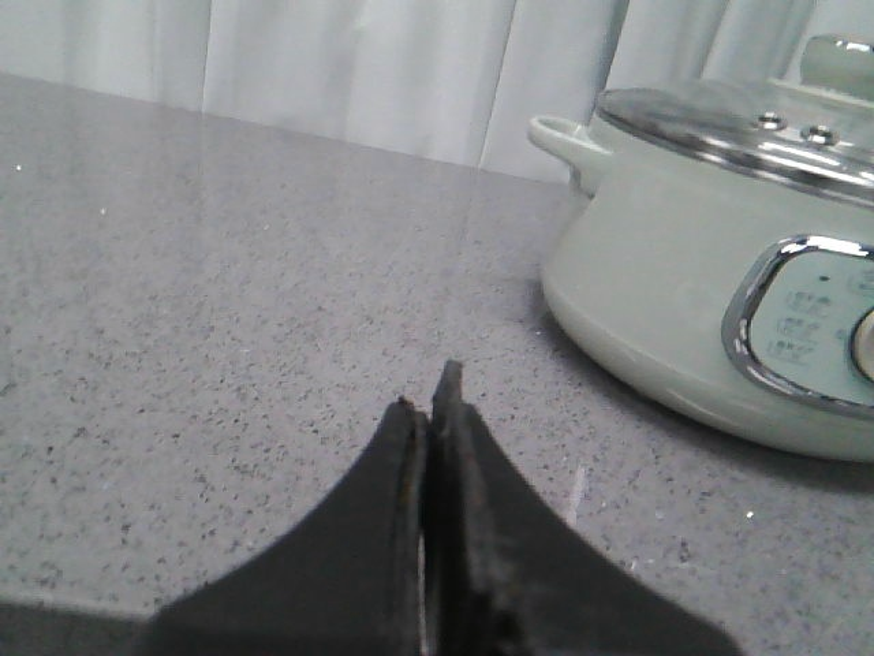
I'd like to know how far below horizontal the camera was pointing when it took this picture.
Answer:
around 27 deg
